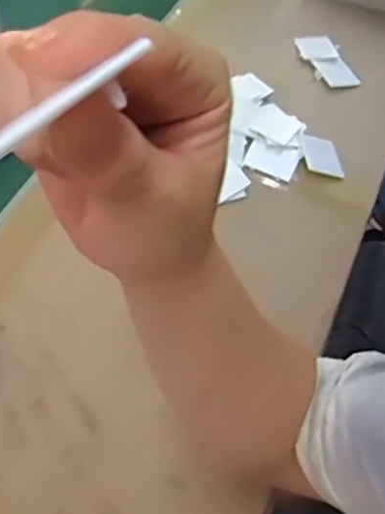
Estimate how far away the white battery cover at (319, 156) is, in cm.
63.1
